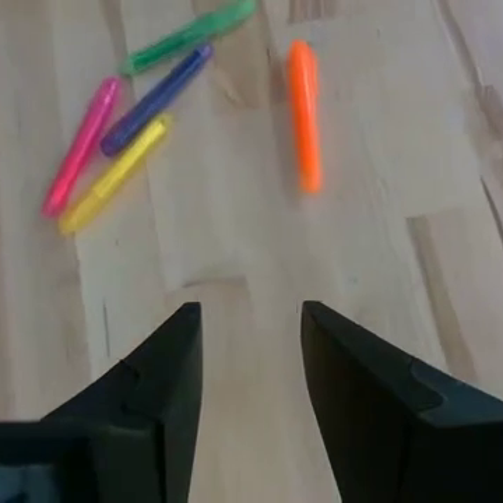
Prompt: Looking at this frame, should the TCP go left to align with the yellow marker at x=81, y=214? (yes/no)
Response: yes

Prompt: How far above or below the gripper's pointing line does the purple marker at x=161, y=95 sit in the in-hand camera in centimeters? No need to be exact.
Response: up 5

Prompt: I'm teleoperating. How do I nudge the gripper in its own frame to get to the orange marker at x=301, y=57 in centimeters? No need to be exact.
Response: right 4, up 7, forward 18

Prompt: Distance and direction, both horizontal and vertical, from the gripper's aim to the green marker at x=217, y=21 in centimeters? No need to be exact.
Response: left 1, up 9

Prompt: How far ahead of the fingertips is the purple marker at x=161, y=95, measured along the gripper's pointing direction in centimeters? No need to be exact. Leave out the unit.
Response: 18

